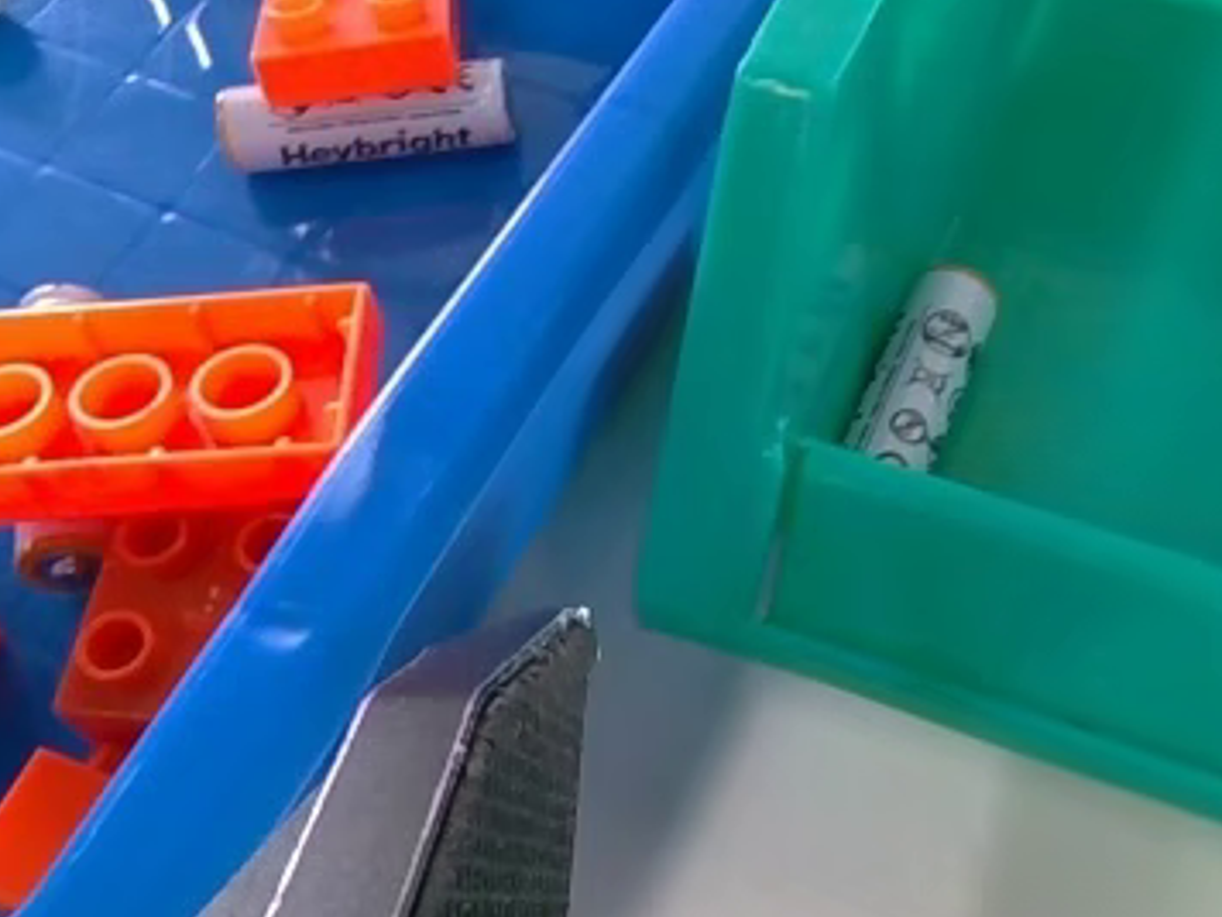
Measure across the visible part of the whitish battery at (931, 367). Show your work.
Physical span ≈ 1.3 cm
Edges: (886, 349), (965, 382)
Span in the image = √((965 - 886)² + (382 - 349)²) = 86 px
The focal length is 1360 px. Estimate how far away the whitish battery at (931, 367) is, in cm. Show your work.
Depth = focal length · physical span / span in the image = 1360 · 1.3 / 86 = 20.6 cm
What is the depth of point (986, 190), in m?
0.242
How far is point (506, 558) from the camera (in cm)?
16.4
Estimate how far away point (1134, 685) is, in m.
0.173
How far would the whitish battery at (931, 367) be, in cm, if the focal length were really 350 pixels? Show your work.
Depth = focal length · physical span / span in the image = 350 · 1.3 / 86 = 5.3 cm
